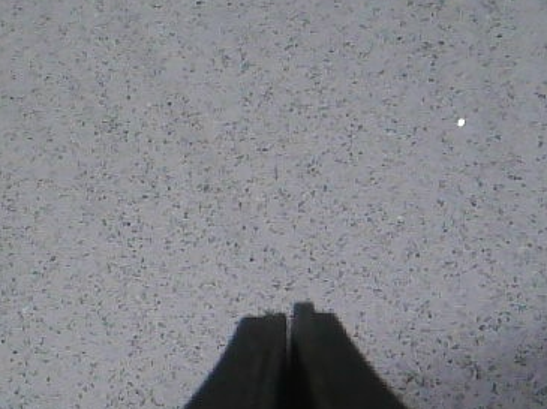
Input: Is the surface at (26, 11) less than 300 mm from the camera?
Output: no
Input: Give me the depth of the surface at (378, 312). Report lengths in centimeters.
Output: Depth: 35.3 cm.
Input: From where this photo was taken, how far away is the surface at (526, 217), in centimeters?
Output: Estimated at 35.2 cm.
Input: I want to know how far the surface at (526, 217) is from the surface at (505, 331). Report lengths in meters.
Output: Just about 0.057 m.
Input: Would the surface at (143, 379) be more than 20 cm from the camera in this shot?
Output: yes
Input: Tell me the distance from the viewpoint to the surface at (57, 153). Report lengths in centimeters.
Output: Looks like 46.0 cm.
